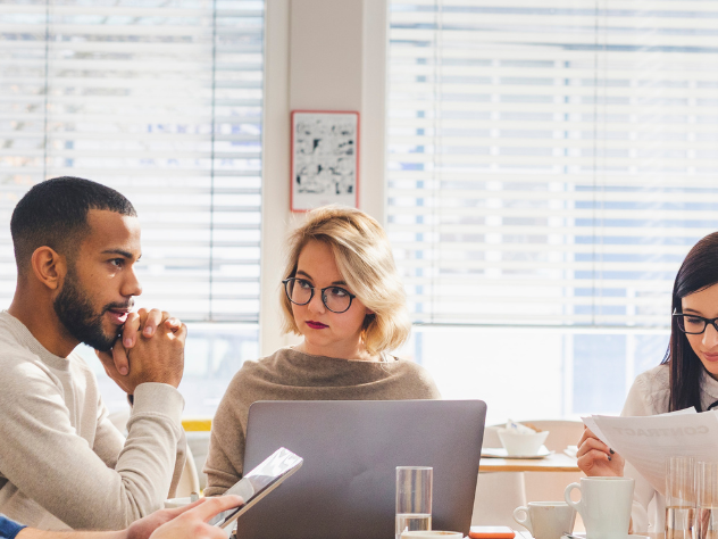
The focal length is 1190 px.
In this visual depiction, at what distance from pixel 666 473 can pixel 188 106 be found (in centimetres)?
328

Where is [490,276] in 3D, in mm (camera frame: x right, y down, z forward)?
(509, 29, 4594)

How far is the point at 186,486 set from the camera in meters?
3.49

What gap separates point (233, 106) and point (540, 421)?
1674 millimetres

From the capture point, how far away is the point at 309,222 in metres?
2.30

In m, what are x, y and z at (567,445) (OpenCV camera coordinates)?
(0.71, 0.60, 4.01)

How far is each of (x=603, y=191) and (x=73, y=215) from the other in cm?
295

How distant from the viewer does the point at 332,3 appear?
447 centimetres

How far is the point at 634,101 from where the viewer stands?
460cm

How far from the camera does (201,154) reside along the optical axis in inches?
182

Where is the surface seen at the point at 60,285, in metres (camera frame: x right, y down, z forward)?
(-0.49, 0.03, 2.02)

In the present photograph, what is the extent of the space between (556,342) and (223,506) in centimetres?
331

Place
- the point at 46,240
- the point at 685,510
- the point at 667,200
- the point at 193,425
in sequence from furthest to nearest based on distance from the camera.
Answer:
the point at 667,200, the point at 193,425, the point at 46,240, the point at 685,510

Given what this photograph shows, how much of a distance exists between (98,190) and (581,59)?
9.66ft

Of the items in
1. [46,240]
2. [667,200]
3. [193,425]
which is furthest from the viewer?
[667,200]

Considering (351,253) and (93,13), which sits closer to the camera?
(351,253)

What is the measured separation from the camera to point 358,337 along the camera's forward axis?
2.28 metres

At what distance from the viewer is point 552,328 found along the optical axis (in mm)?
4593

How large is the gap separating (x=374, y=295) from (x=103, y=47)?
2768 mm

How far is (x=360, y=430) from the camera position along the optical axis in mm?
1677

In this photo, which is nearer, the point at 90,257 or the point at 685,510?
the point at 685,510

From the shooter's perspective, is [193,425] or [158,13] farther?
[158,13]

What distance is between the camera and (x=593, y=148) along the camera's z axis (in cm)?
461
